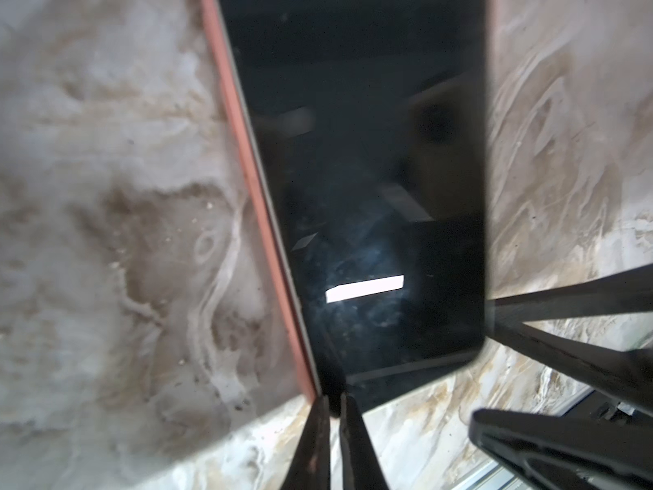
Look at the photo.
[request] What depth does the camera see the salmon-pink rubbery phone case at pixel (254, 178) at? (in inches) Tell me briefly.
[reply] The camera is separated from the salmon-pink rubbery phone case at pixel (254, 178) by 3.0 in.
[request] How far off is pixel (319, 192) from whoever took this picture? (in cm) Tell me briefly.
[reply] The camera sees pixel (319, 192) at a depth of 8.0 cm.
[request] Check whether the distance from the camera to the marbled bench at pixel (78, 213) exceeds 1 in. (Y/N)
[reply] Y
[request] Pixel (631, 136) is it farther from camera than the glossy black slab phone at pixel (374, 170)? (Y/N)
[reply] Y
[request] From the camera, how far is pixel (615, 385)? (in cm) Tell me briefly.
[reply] Looking through the camera, pixel (615, 385) is about 10.0 cm away.
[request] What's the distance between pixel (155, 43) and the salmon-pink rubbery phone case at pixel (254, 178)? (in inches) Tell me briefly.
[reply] Straight-line distance, pixel (155, 43) to the salmon-pink rubbery phone case at pixel (254, 178): 1.3 in.
